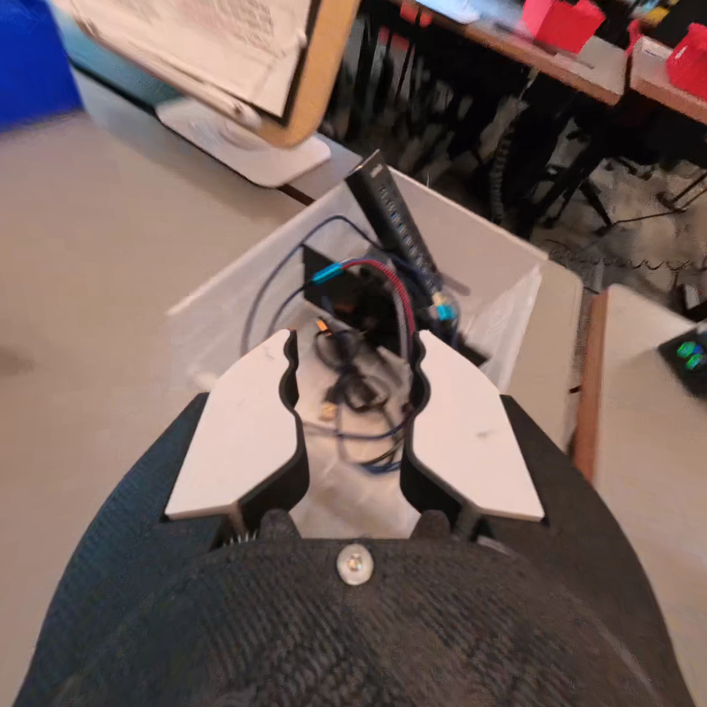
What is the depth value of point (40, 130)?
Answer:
Approx. 38.8 centimeters
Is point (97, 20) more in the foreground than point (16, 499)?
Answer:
No
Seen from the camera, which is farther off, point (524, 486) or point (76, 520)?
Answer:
Point (76, 520)
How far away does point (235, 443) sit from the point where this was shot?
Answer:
Approx. 7.6 centimeters
